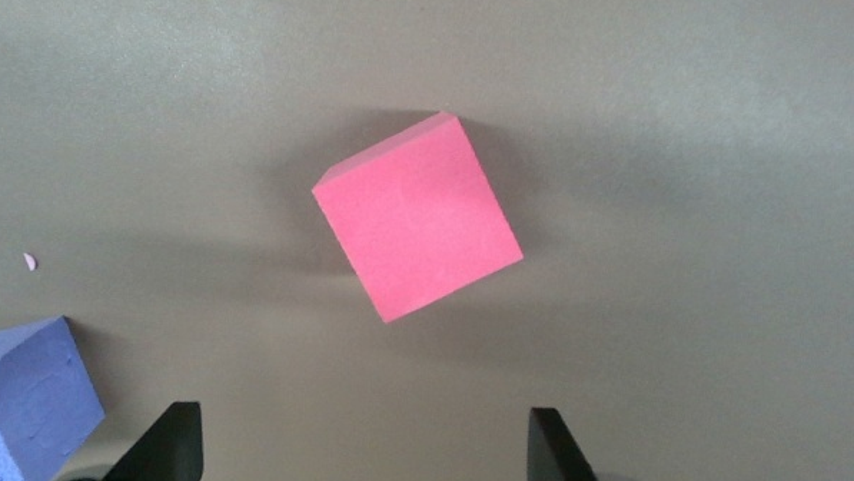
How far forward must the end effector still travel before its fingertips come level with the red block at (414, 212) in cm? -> I'd say 4.6 cm.
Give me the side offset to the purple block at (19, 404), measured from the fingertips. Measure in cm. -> Roughly 15.2 cm to the left for the purple block at (19, 404).
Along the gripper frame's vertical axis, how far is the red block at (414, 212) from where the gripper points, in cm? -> The gripper's vertical error to the red block at (414, 212), expressed in its own frame, is 6.3 cm up.
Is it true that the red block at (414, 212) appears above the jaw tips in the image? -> Yes.
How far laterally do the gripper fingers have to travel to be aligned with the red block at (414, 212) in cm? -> About 1.5 cm to the right.
